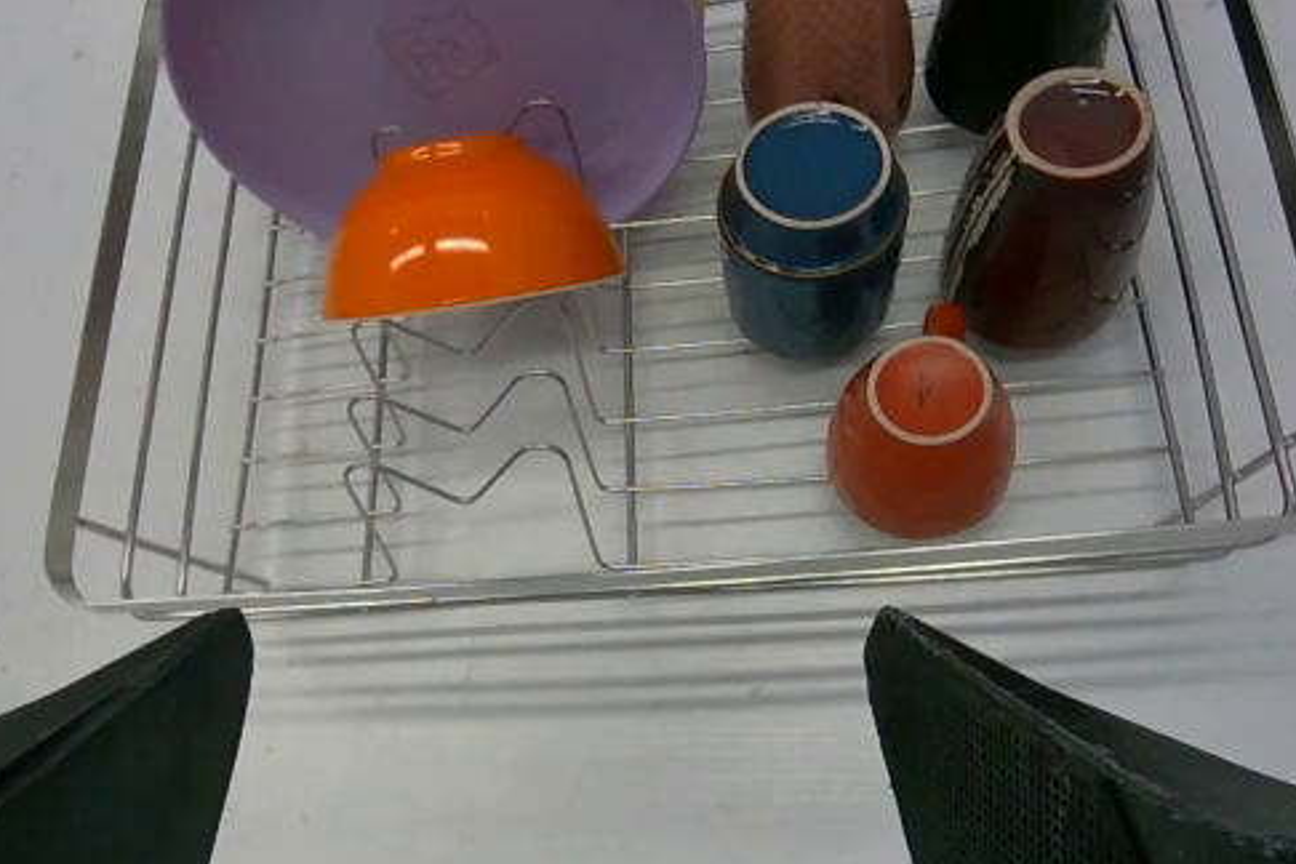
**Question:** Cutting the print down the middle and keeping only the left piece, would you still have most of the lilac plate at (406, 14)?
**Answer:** Yes

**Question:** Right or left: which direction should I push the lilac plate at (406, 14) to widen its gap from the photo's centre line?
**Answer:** Left

